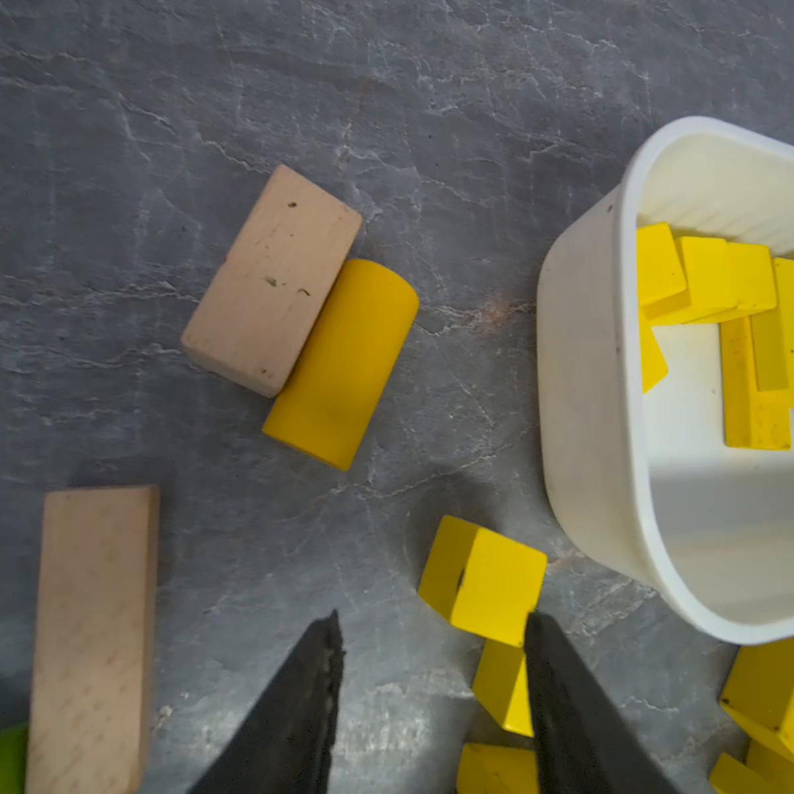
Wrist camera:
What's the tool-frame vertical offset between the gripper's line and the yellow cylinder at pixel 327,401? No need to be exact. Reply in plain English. You need 1 inch up.
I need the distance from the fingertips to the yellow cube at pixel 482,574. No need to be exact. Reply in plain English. It's 2 inches.
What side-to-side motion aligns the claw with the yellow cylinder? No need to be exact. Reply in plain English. From here, 1 inch to the left.
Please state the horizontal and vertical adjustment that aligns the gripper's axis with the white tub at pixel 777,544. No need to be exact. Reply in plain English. Go 7 inches to the right and 3 inches down.
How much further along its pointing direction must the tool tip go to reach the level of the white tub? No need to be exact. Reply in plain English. It's 4 inches.
